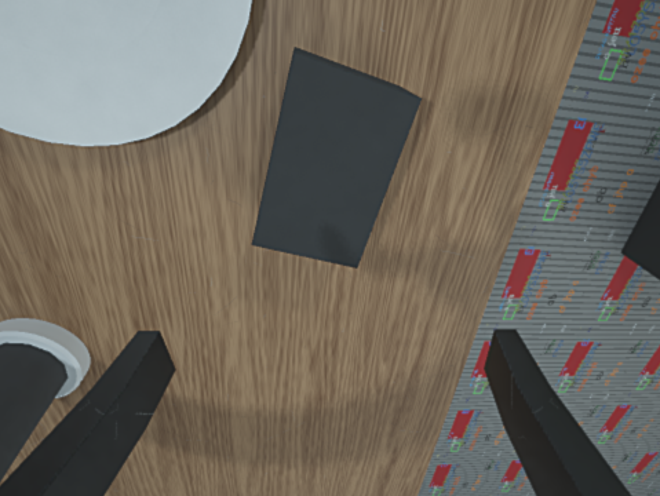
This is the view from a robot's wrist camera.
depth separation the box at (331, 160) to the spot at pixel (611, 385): 51.2 in.
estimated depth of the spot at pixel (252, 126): 12.1 in.
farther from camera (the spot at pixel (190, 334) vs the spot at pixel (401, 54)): The spot at pixel (190, 334).
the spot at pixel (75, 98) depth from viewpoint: 11.1 in.
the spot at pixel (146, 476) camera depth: 19.9 in.
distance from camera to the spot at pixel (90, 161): 12.3 in.
